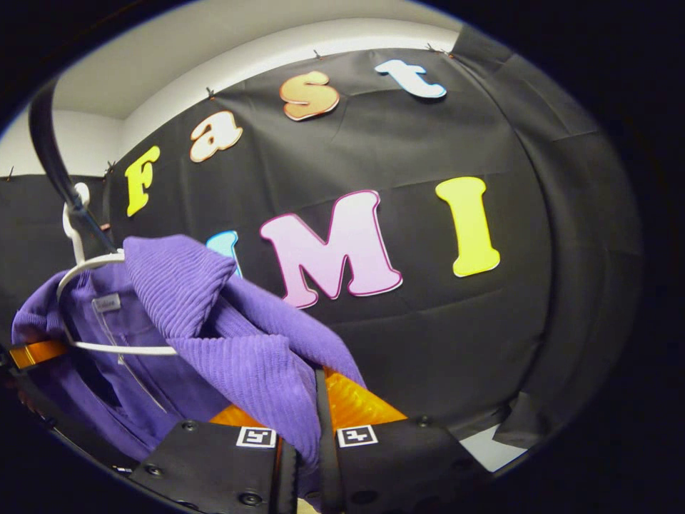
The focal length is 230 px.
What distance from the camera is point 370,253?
0.560 metres

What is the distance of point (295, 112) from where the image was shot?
0.581m

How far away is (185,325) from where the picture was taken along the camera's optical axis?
0.087 meters

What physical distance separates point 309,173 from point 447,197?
0.379 metres

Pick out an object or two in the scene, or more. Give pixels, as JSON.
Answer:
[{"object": "rail", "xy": [48, 157]}]

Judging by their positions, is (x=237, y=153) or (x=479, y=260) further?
(x=237, y=153)

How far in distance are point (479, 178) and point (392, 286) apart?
42.5 centimetres

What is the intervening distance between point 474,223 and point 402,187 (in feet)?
0.730

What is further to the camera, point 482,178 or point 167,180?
point 167,180

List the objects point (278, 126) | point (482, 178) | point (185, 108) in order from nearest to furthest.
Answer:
point (482, 178)
point (278, 126)
point (185, 108)

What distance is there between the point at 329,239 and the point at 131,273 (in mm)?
496

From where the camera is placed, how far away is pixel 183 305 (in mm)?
92

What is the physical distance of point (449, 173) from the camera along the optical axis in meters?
0.531

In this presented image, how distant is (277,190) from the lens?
23.58 inches

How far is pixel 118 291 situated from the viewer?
115 millimetres

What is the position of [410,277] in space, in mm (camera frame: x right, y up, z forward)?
(173, -56, 552)

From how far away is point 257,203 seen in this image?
1.991ft

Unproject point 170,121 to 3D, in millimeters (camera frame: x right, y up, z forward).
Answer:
(-737, 728, 624)
